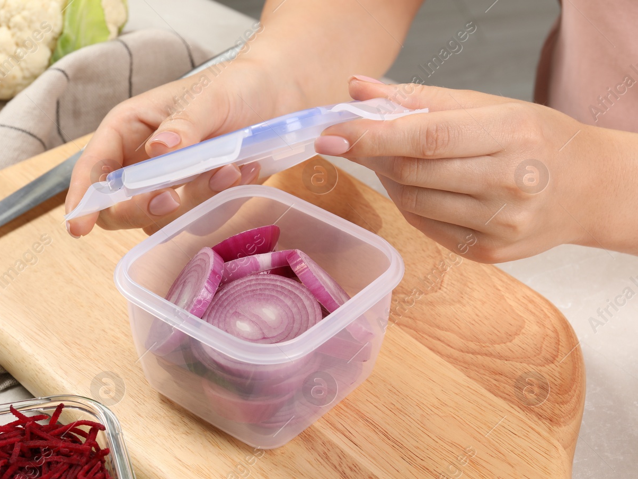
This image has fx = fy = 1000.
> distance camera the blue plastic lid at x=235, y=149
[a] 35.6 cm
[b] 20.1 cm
[a] 35.6 cm
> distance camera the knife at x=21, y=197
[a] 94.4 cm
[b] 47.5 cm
[b] 47.5 cm
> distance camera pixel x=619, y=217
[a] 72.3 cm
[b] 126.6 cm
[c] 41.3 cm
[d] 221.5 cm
[c] 41.3 cm
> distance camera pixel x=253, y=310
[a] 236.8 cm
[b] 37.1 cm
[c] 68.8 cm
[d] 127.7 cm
[b] 37.1 cm
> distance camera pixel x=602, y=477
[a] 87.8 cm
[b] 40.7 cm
[b] 40.7 cm
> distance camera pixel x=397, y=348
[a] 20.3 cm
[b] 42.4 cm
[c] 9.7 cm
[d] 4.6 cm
[b] 42.4 cm
